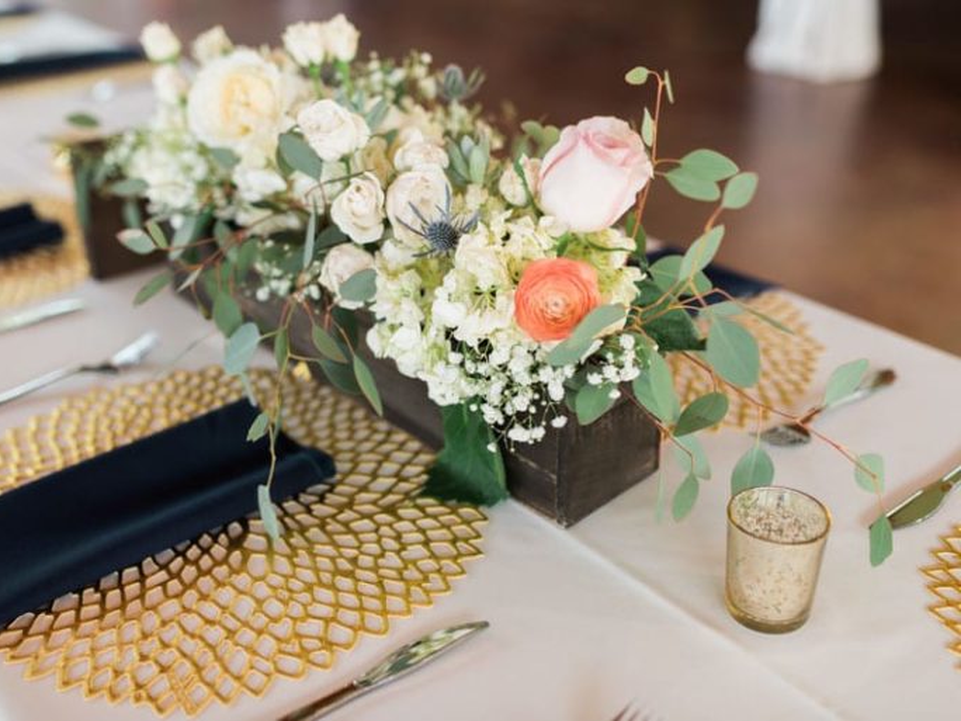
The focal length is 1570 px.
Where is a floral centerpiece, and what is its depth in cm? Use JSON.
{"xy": [443, 246], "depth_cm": 98.2}
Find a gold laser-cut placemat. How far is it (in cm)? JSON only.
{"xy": [776, 363], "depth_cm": 120.1}
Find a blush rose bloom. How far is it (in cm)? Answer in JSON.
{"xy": [593, 173], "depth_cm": 92.4}
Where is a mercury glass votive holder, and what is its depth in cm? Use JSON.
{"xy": [774, 557], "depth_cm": 91.3}
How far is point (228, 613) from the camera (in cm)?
96.7
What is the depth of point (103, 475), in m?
1.060
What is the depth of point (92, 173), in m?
1.363
